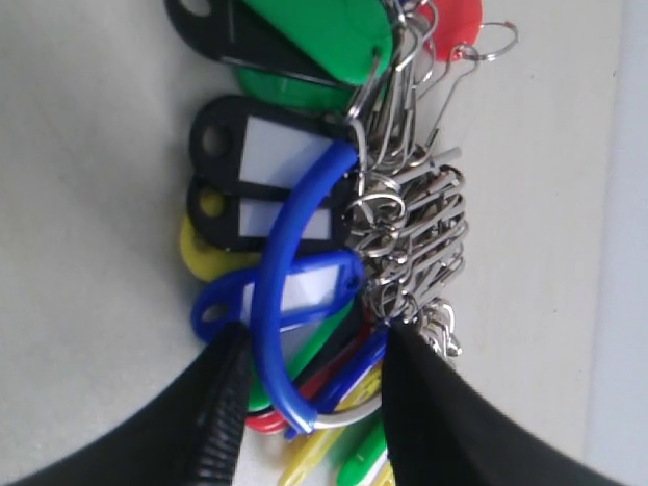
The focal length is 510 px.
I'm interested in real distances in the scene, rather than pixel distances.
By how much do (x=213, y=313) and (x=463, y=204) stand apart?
0.09 m

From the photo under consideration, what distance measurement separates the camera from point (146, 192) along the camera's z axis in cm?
10.7

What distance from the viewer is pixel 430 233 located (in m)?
0.16

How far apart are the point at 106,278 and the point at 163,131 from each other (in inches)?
1.29

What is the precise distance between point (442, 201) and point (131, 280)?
92 millimetres

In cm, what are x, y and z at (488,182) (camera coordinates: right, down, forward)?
(6.2, -2.3, 19.4)

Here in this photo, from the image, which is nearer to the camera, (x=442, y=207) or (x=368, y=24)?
(x=368, y=24)

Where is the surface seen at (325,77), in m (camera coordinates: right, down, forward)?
(0.000, -0.035, 0.109)

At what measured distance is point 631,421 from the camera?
0.36 metres

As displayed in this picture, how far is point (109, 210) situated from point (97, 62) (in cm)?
2.8

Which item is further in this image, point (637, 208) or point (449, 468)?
point (637, 208)

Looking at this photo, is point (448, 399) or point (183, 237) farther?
point (183, 237)

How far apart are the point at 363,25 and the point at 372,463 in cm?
14.7

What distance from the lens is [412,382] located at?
3.68 inches

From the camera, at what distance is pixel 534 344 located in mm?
274

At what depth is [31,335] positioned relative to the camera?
102mm

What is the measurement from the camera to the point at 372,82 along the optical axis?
0.377 ft

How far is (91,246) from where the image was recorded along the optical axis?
0.10 meters

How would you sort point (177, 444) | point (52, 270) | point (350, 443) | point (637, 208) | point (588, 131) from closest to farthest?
point (177, 444) < point (52, 270) < point (350, 443) < point (588, 131) < point (637, 208)

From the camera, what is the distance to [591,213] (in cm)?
26.9

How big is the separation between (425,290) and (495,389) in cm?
12.3

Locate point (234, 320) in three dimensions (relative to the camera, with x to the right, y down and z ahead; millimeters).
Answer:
(-21, 18, 120)

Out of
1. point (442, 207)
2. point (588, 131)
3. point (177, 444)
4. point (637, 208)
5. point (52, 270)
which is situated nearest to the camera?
point (177, 444)
